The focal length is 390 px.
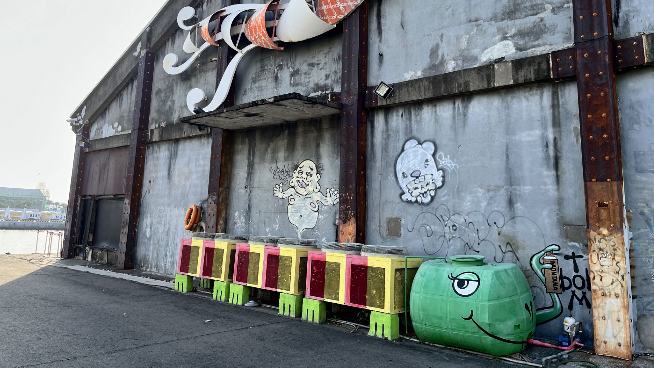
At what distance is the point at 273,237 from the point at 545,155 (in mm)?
5405

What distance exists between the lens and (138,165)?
44.8 feet

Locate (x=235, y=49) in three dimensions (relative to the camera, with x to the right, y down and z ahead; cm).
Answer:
(-251, -369, 1076)

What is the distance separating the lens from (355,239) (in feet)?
25.5

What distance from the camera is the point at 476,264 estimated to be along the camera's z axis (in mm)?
5582

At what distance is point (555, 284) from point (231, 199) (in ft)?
26.1

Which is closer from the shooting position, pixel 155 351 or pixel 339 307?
pixel 155 351

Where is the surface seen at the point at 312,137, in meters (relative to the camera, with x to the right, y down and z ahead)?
(-0.34, -1.11, 9.27)

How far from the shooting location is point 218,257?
8852 millimetres

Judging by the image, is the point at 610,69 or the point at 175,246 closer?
the point at 610,69

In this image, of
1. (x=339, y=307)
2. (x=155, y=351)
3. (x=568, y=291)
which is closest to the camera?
(x=155, y=351)

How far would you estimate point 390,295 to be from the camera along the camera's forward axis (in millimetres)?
6016

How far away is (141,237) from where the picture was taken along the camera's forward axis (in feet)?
43.6

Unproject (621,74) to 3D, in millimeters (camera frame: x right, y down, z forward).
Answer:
(4300, -1594, 5707)

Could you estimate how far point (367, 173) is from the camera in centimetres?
820

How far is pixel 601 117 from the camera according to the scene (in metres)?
5.46

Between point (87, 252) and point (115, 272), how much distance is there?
4.30 meters

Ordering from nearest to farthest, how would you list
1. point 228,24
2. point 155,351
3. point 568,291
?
point 155,351 < point 568,291 < point 228,24

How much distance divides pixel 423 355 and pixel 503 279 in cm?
146

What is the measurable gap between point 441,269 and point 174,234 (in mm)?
9059

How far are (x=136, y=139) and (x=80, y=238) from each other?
5.71m

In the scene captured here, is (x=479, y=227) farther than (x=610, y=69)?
Yes

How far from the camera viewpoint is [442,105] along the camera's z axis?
7.36 metres
